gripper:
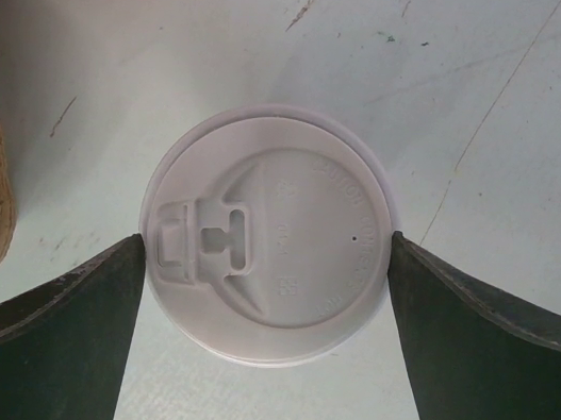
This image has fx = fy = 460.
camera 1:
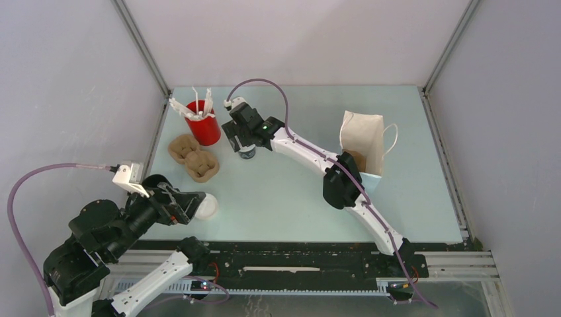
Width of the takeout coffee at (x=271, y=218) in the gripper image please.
Around 78 millimetres, I'd say.
